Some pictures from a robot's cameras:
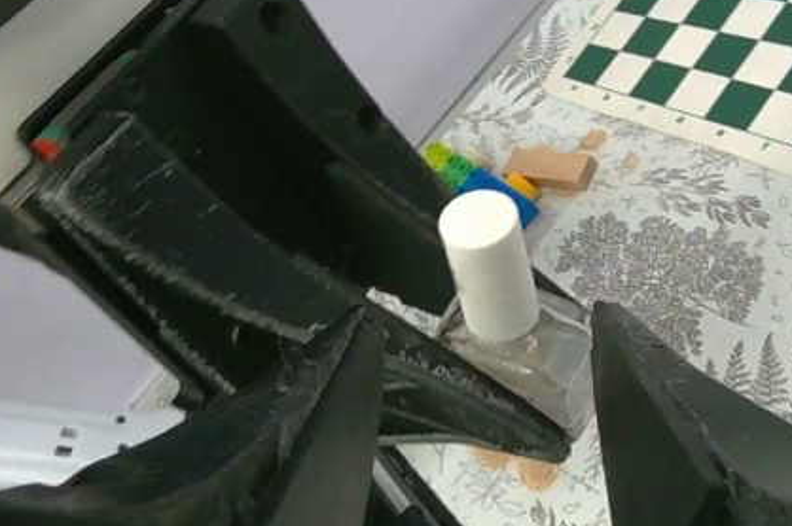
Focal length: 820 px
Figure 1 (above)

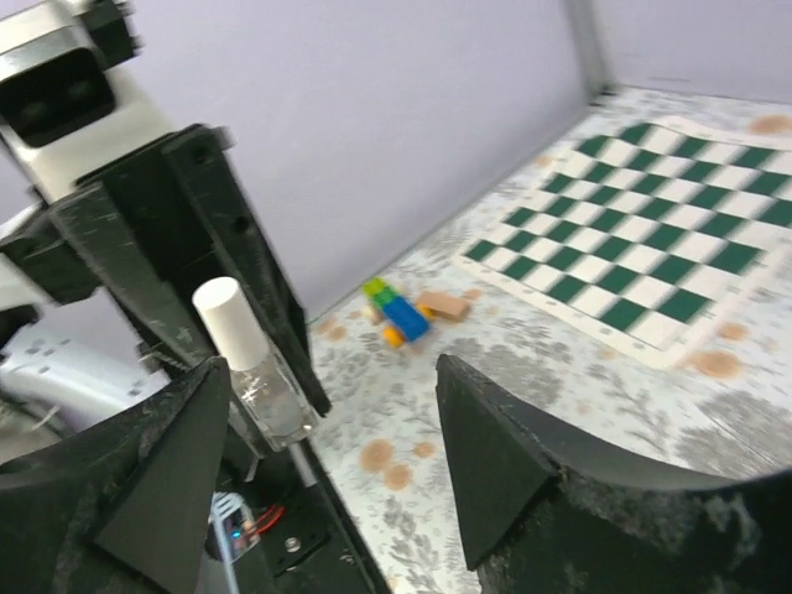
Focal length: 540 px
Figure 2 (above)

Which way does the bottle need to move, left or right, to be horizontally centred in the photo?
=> right
